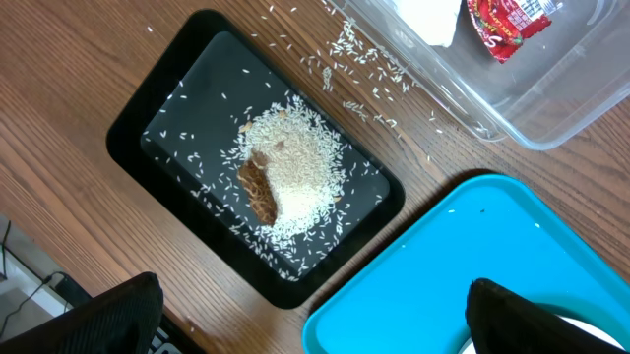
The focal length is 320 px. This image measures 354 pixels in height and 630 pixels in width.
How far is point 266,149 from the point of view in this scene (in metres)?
0.342

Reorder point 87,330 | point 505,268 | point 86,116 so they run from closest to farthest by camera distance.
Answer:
1. point 87,330
2. point 505,268
3. point 86,116

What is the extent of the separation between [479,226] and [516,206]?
0.132 feet

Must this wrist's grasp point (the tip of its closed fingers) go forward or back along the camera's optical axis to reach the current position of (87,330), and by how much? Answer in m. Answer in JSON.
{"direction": "back", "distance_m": 0.030}

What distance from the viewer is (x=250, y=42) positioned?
32.5cm

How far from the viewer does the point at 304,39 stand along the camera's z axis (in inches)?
12.68

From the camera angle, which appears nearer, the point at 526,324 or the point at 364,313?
the point at 526,324

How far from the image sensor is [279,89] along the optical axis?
331 millimetres

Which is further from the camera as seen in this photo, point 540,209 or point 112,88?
point 112,88

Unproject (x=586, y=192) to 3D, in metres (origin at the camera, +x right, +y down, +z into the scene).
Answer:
(0.271, 0.014, 0.317)

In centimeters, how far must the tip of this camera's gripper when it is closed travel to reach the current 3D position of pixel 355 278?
26.9

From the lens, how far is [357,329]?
37.0cm

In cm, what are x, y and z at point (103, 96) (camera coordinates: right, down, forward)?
(-23.8, -9.1, 35.6)

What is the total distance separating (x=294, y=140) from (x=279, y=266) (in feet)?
0.483

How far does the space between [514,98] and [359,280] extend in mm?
243

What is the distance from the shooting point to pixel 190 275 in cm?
38.6

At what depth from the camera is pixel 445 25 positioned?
286 millimetres

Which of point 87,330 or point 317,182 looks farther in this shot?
point 317,182

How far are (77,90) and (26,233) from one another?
20.1 cm

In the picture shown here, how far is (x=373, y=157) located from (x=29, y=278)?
170.8 cm

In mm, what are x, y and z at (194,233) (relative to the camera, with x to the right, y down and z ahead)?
(-132, 60, 346)

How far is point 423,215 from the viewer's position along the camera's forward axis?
1.064 feet

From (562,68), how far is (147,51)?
41.4cm

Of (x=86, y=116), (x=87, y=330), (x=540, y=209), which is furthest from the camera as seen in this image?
(x=86, y=116)

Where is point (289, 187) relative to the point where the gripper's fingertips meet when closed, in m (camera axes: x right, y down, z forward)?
(-0.028, -0.024, 0.252)

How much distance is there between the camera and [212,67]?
33.4 cm

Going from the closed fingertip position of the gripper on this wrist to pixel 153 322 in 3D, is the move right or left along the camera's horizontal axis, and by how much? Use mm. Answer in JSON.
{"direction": "left", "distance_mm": 46}
